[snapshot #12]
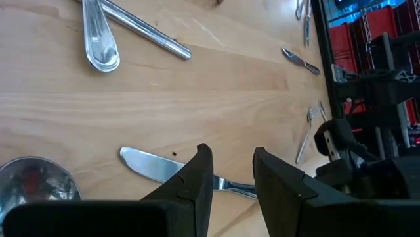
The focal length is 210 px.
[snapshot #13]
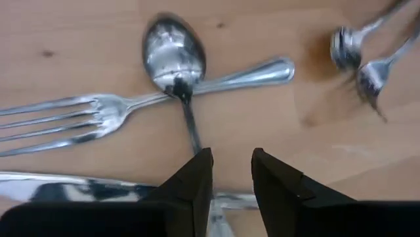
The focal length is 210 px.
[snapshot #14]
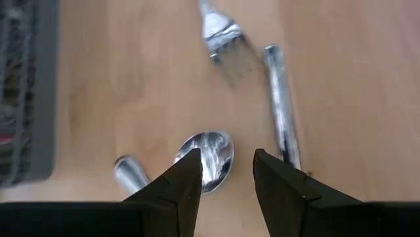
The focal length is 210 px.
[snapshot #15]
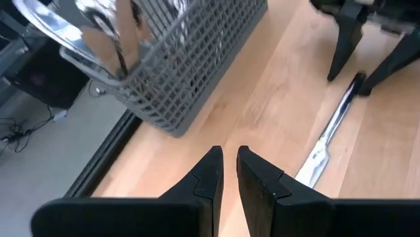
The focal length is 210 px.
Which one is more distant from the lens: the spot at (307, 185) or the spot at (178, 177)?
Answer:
The spot at (178, 177)
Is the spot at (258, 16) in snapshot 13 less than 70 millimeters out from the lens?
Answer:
Nope
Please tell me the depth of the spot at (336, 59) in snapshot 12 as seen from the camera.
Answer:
629 millimeters
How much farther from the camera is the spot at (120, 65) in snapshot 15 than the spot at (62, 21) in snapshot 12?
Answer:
86 millimeters
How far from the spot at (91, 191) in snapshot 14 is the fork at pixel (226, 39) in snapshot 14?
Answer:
160 millimeters
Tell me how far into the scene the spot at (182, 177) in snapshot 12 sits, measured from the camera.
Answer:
72 millimeters
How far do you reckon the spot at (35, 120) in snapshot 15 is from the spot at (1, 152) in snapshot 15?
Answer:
416 millimeters
